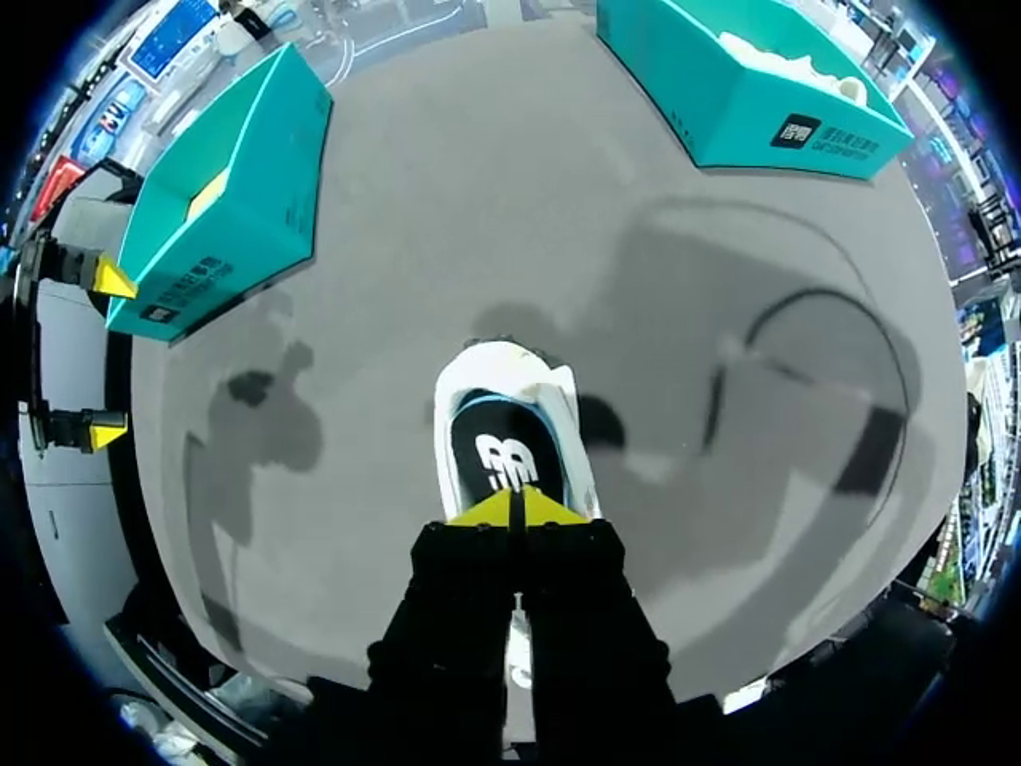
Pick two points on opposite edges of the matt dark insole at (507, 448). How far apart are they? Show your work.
Actual span: about 5.5 cm
Edge pixels: (454, 451), (556, 446)
Span in the image = sqrt((556 - 454)^2 + (451 - 446)^2) = 102 px
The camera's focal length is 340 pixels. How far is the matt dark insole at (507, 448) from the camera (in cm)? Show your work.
Depth = focal length * actual span / span in the image = 340 * 5.5 / 102 = 18.3 cm
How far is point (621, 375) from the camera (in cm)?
25.4
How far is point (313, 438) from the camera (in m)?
0.277
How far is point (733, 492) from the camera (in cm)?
23.3
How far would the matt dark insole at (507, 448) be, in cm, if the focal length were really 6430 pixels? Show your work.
Depth = focal length * actual span / span in the image = 6430 * 5.5 / 102 = 346.7 cm
